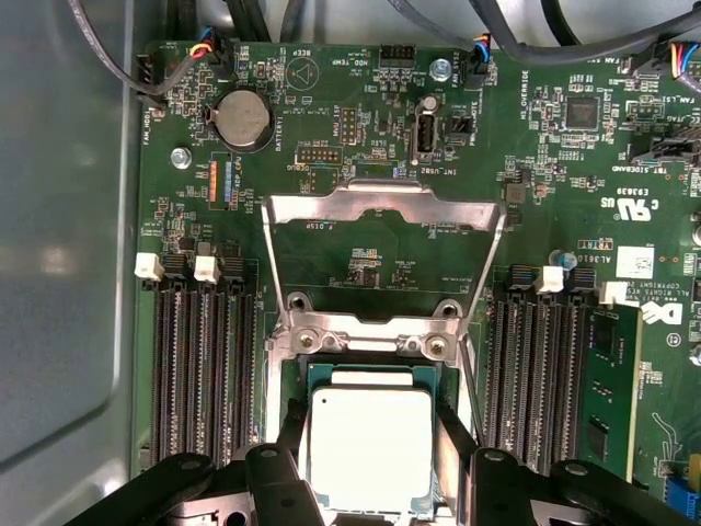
direct distance the spot at (676, 393)–the green motherboard @ (362, 132): 151 mm
the spot at (72, 220) depth (from camera): 133 mm
the spot at (527, 323) to the spot at (152, 193) dist: 148 mm
depth at the green motherboard @ (362, 132): 160 mm
camera depth of the spot at (268, 259): 166 mm
